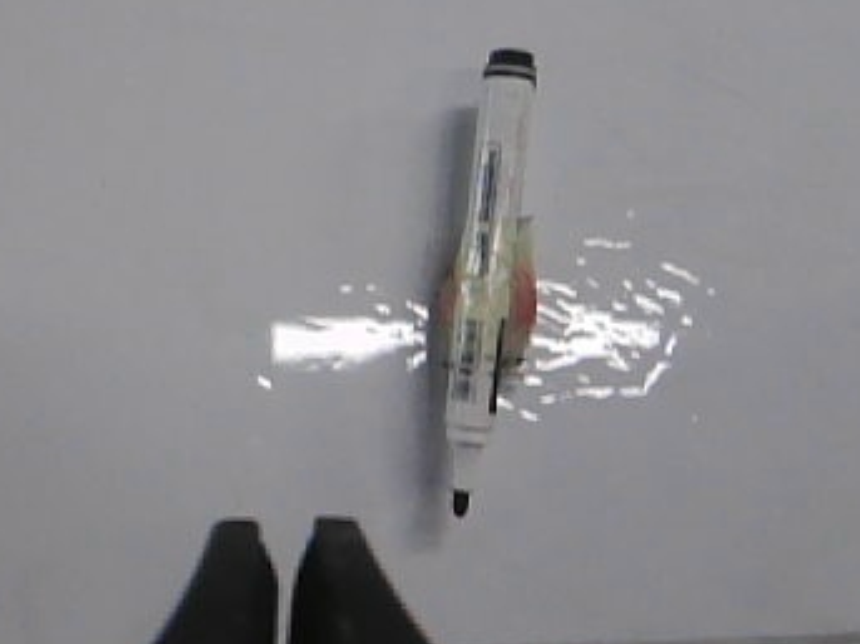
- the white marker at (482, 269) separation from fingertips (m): 0.241
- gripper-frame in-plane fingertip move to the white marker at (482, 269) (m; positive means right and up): (0.059, -0.053)
